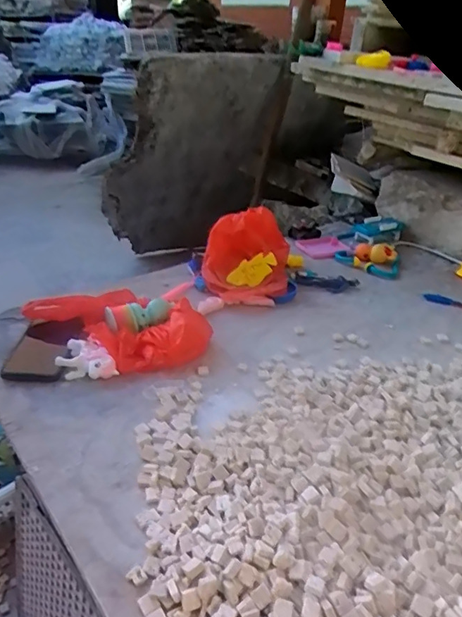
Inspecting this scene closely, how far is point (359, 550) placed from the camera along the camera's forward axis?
452mm

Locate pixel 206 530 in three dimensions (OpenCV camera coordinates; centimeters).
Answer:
(-2.4, 21.9, 47.7)

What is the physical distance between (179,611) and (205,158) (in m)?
1.28

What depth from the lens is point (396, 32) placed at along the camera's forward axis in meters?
1.03

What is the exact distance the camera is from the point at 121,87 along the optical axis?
243.0cm

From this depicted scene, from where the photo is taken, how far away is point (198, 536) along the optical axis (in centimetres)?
46.9

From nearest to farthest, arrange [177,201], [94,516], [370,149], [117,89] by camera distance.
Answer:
[94,516], [370,149], [177,201], [117,89]

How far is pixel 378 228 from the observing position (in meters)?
1.09

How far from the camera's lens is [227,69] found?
1.20m

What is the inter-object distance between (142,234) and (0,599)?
4.091 feet

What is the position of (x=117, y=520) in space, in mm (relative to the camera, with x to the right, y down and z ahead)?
(-119, 222, 506)

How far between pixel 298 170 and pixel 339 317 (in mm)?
753

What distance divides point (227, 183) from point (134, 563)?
1.36 metres

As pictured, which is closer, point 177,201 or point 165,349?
point 165,349

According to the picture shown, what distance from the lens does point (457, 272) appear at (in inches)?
40.67

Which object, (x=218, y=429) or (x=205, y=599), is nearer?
(x=205, y=599)

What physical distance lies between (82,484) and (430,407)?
44.7cm

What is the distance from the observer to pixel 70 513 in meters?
0.52

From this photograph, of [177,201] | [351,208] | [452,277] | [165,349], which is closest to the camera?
[165,349]

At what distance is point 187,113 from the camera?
1.28m

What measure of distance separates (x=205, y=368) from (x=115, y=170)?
862mm

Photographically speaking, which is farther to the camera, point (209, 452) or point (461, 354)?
point (461, 354)

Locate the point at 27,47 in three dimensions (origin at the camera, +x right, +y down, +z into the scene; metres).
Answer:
(-0.824, -1.058, 1.960)
